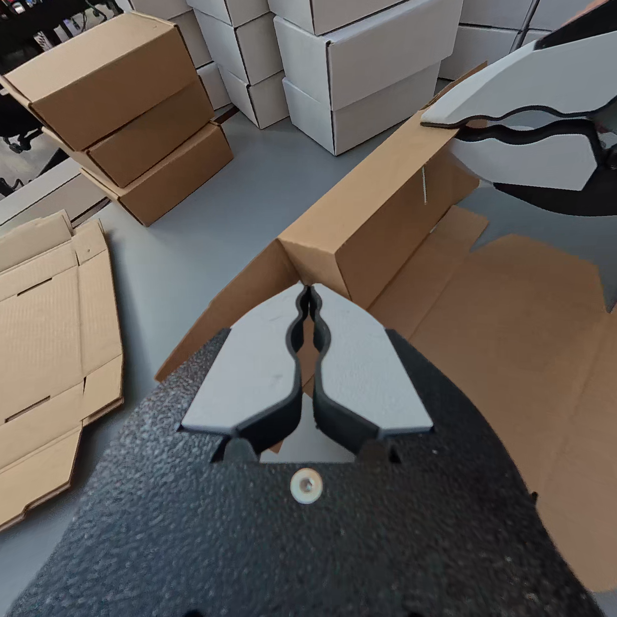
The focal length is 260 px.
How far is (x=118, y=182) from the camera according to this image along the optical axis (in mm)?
282

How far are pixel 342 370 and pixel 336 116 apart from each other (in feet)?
0.997

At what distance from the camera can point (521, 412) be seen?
172 mm

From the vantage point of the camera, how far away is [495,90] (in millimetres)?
130

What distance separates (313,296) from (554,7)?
411 mm

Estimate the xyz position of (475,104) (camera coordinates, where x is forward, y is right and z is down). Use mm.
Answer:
(137, 88, -108)

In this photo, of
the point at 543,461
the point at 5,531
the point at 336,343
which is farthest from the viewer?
the point at 5,531

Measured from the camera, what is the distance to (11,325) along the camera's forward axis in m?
0.267

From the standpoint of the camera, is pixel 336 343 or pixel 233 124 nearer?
pixel 336 343

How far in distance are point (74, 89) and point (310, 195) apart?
8.92 inches

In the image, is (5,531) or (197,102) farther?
(197,102)

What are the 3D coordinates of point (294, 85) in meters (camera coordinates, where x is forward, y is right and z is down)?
(0.306, -0.017, -0.264)

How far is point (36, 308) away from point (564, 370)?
47.4 centimetres

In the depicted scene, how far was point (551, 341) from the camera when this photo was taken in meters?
0.188

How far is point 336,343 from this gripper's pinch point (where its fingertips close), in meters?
0.060

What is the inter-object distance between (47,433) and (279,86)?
44.9 centimetres

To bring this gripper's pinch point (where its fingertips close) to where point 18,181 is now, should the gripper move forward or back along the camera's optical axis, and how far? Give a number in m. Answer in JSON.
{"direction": "forward", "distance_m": 1.648}

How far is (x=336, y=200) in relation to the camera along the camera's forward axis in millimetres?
141

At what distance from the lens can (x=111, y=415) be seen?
0.214 metres

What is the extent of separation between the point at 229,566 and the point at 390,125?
410 mm

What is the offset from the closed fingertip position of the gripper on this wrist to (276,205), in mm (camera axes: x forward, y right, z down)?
(157, -37, -108)

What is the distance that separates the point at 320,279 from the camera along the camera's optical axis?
14.7 centimetres

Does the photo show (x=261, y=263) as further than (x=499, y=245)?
No

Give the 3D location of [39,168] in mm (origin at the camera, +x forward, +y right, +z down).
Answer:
(1884, -1957, -1021)

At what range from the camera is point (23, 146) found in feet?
4.543

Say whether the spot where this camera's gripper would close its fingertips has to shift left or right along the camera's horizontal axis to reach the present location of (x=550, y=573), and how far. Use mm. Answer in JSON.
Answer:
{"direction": "right", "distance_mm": 40}

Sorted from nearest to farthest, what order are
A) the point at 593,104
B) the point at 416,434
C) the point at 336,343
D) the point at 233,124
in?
1. the point at 416,434
2. the point at 336,343
3. the point at 593,104
4. the point at 233,124
